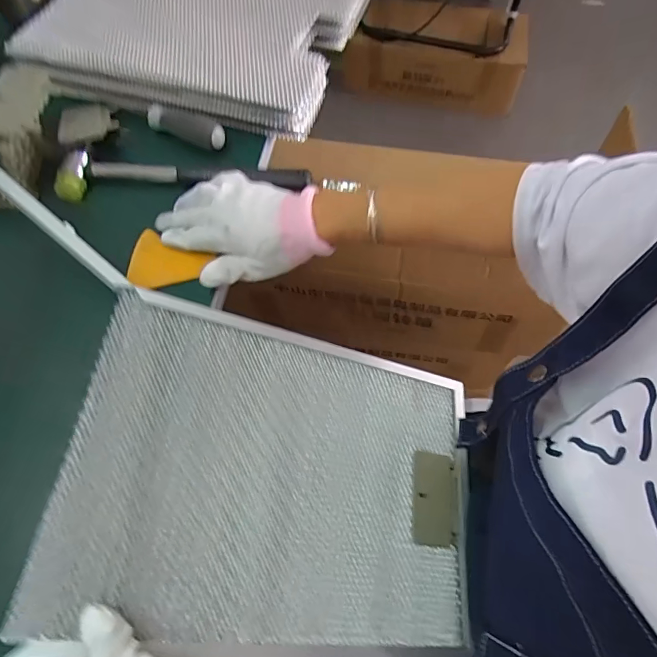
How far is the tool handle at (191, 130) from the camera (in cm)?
48.0
